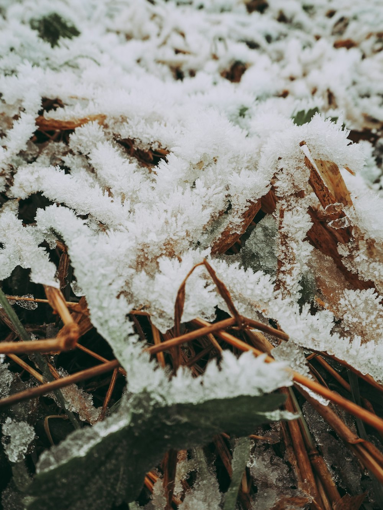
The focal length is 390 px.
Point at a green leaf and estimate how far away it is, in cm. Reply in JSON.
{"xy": [136, 447], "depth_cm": 11.3}
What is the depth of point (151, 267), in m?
0.140
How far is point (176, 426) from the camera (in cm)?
11.1
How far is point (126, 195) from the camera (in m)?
0.163
